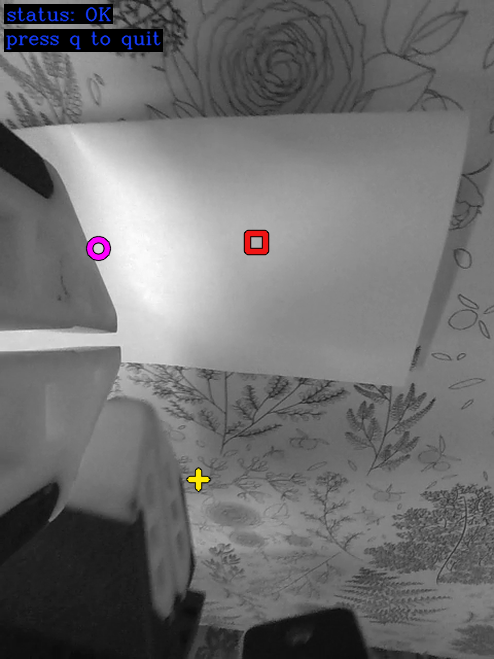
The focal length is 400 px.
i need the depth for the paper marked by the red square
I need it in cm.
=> Maybe 12.4 centimeters.
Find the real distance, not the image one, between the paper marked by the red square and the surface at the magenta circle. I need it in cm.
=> Somewhere around 5.4 centimeters.
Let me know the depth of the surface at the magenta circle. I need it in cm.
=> Maybe 13.5 centimeters.
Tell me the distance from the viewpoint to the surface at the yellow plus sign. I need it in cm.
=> I'd say 24.7 centimeters.
